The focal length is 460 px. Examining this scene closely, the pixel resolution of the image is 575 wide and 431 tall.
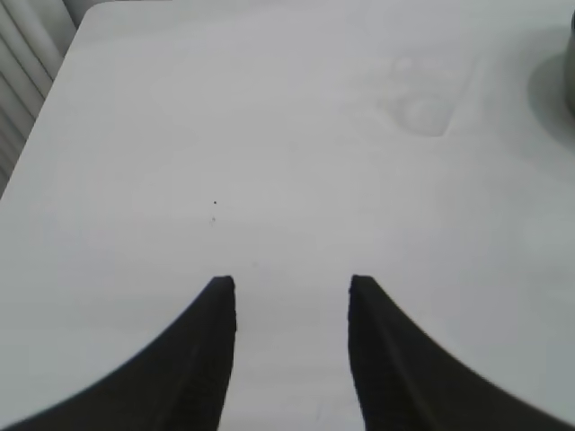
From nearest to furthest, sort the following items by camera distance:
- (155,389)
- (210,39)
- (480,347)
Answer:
(155,389) < (480,347) < (210,39)

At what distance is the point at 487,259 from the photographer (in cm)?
40.2

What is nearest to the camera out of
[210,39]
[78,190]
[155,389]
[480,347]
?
[155,389]

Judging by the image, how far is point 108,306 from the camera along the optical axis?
1.287ft

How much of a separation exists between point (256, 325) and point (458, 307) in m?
0.165

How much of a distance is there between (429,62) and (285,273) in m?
0.327

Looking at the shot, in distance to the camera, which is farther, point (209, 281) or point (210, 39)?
point (210, 39)

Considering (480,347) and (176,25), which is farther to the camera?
(176,25)

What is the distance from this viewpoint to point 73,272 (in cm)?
41.1

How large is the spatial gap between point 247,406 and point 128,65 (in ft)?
1.409

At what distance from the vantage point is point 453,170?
46.2cm

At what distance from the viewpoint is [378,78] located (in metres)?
0.550

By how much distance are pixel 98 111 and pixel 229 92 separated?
149 millimetres

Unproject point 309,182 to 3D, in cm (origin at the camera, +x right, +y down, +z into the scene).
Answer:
(1.6, -2.1, 46.1)

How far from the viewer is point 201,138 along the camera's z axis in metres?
0.501

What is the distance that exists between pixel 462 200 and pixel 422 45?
0.242 m

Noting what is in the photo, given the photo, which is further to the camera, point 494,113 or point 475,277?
point 494,113

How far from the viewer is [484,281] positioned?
0.390 meters

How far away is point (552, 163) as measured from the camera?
1.505 ft

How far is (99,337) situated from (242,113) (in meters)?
0.273

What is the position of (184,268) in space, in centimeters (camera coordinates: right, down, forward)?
(-9.6, 5.7, 41.1)

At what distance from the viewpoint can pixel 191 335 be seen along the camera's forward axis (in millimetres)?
90

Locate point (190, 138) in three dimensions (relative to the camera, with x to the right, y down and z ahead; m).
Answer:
(-0.111, -0.070, 0.501)
